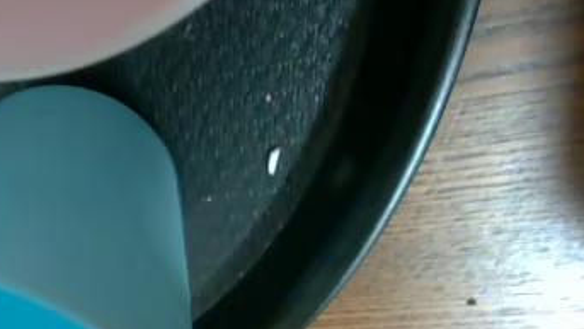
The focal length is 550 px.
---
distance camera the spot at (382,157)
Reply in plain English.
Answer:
Estimated at 0.130 meters.
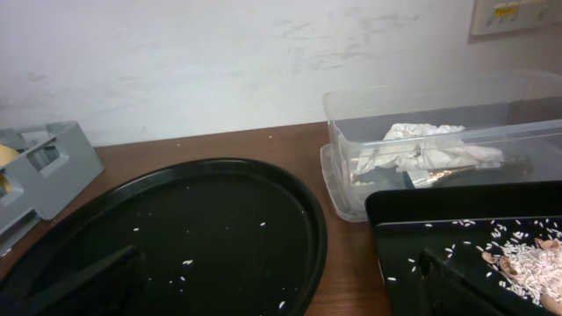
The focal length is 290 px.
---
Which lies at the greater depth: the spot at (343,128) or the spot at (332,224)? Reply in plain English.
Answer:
The spot at (343,128) is more distant.
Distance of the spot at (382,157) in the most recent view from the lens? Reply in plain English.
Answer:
The spot at (382,157) in the most recent view sits about 0.303 meters away.
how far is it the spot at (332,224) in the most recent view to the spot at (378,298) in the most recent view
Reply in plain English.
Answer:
Around 0.104 meters, point to point.
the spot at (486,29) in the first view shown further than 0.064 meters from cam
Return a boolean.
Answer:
True
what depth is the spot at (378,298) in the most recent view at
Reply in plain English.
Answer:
Roughly 0.257 meters.
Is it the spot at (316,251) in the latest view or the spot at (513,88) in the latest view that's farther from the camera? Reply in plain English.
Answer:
The spot at (513,88) in the latest view is farther.
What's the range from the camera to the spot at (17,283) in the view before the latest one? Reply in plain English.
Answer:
About 0.066 meters.
